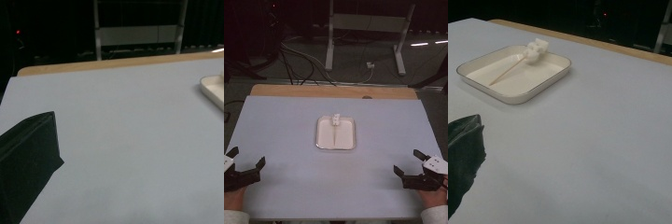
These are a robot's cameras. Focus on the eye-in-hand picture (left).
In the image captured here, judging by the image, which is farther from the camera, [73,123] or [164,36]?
[164,36]

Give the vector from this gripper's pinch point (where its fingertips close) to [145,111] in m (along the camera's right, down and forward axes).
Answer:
(0.029, -0.008, 0.203)

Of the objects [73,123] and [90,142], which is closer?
[90,142]

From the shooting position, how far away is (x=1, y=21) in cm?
123.7

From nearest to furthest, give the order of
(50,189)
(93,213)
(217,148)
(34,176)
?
1. (34,176)
2. (93,213)
3. (50,189)
4. (217,148)

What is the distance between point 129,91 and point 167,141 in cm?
14.0

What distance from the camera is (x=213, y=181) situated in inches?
8.09

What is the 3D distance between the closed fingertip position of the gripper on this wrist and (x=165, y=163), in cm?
13.5

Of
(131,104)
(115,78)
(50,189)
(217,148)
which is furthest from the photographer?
(115,78)

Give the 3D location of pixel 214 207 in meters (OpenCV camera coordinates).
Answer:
(0.099, 0.092, 0.183)

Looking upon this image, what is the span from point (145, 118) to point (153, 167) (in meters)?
0.092

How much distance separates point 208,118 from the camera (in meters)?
0.294

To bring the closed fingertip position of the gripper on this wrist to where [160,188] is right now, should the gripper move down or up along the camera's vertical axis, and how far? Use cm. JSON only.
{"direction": "down", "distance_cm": 7.1}

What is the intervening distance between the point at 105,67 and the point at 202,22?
2.069 metres

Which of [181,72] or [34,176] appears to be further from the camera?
[181,72]

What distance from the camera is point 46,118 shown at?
0.084 metres

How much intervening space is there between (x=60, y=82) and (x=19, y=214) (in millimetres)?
352

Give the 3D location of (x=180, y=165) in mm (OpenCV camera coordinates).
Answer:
(79, 62, 226)

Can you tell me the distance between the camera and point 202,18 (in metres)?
2.063

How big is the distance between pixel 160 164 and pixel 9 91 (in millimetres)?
291

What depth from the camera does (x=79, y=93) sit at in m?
0.365

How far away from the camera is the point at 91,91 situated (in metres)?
0.370

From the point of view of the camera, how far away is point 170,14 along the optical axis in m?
1.712

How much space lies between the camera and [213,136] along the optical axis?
0.857ft

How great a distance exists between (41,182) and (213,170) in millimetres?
201

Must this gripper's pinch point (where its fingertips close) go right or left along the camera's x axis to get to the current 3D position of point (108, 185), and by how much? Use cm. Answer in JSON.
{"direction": "left", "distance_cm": 2.7}

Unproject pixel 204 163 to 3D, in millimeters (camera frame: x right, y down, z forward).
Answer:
(108, 61, 226)
